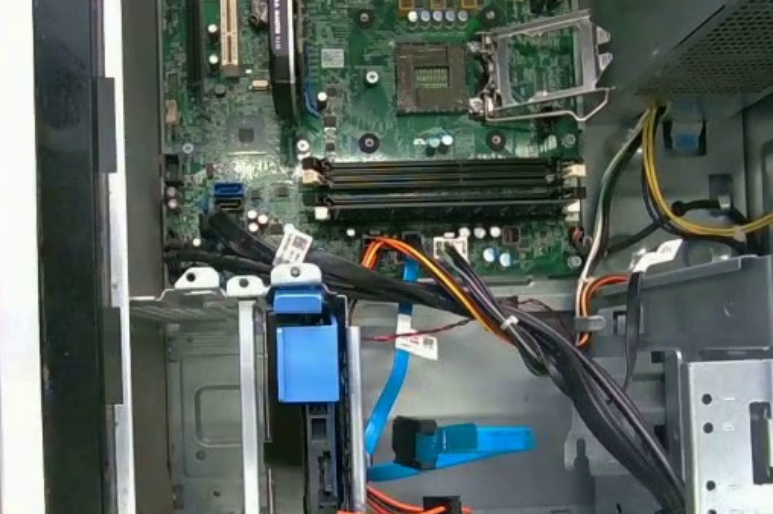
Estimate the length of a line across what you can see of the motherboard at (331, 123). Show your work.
Real size ≈ 24.6 cm
Endpoints: (163, 123), (580, 123)
Size in the image = 580 - 163 = 417 px
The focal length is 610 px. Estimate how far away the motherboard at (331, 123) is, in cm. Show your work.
Depth = focal length * real size / size in the image = 610 * 24.6 / 417 = 36.0 cm
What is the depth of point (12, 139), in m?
0.37
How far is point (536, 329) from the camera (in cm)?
30.0
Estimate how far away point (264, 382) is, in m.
0.22
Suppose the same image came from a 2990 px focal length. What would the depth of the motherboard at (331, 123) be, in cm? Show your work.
Depth = focal length * real size / size in the image = 2990 * 24.6 / 417 = 176.4 cm
